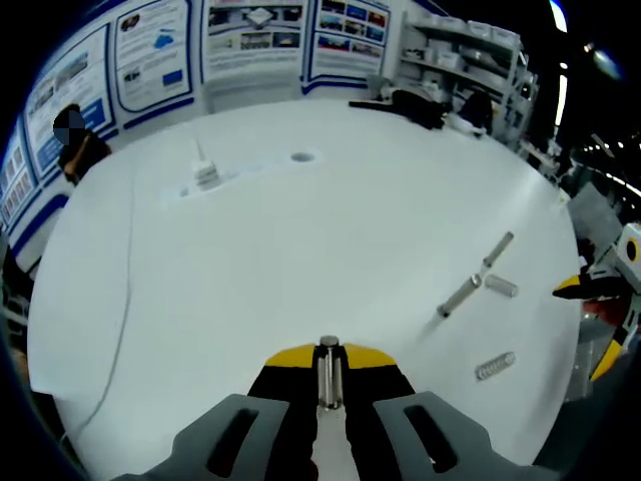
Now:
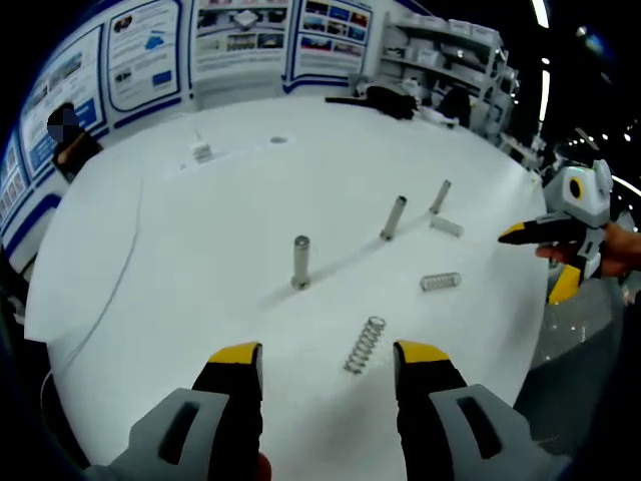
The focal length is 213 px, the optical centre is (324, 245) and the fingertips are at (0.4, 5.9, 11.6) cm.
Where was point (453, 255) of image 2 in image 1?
[505, 319]
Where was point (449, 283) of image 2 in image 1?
[502, 363]
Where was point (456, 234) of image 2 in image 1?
[509, 295]
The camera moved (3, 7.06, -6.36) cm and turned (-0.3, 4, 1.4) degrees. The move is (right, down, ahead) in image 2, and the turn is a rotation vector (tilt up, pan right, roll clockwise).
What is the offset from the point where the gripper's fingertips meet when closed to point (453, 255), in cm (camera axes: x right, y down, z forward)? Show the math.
Match in image 1: (505, 319)
Lens distortion: too large to triangulate
Estimated depth ≈ 24.7 cm
Right of the camera ≈ 17.3 cm
Down from the camera ≈ 1.3 cm
Offset = (right, down, depth) - fingertips = (17.3, 1.3, 24.7) - (0.4, 5.9, 11.6) = (16.9, -4.6, 13.1) cm
Between the fingers? no
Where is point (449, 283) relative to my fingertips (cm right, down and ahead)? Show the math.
Match in image 1: (502, 363)
Lens distortion: too large to triangulate
Estimated depth ≈ 20.9 cm
Right of the camera ≈ 14.2 cm
Down from the camera ≈ 4.3 cm
Offset = (right, down, depth) - fingertips = (14.2, 4.3, 20.9) - (0.4, 5.9, 11.6) = (13.8, -1.6, 9.3) cm
Between the fingers? no
